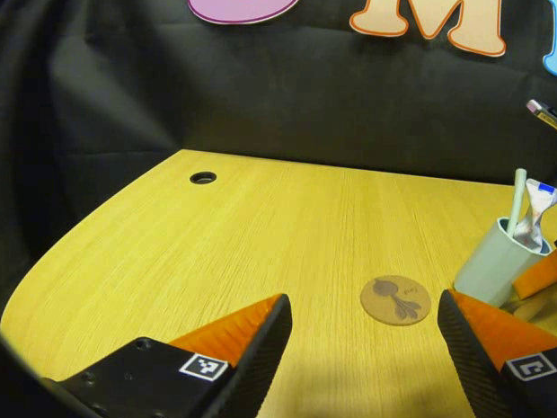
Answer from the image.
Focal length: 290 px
The distance between the camera and pixel <175, 15> comes out to 43.5 centimeters.
The 3D distance between pixel <389, 229> and pixel <428, 262> comes to 8.5 centimeters.
Straight-line distance, pixel <331, 342> to pixel <175, 15>: 65.6 centimeters.
The depth at pixel <331, 342> is 24.0 centimeters.
